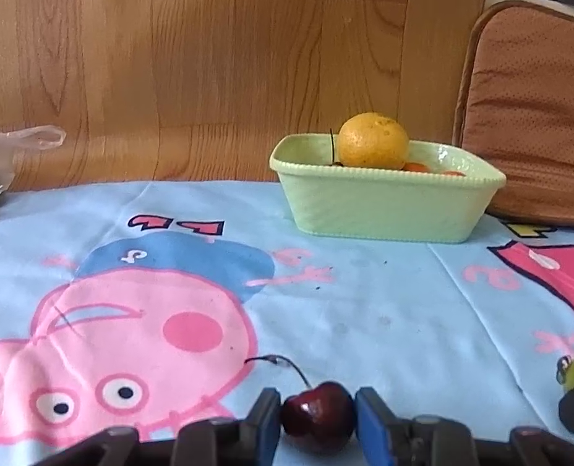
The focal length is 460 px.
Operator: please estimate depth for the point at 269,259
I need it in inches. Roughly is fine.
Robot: 12
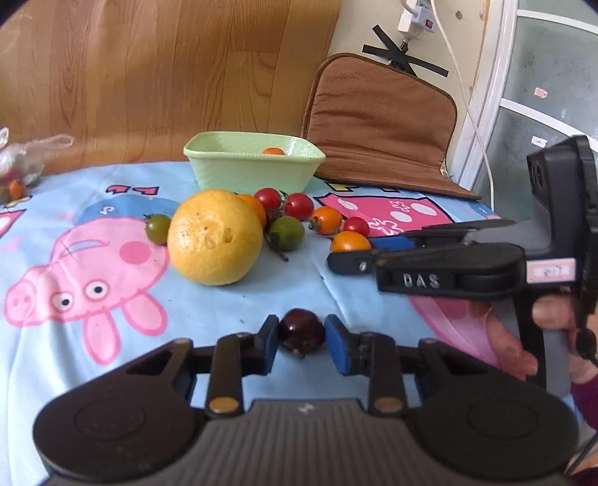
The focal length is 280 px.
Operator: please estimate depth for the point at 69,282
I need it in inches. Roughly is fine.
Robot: 6
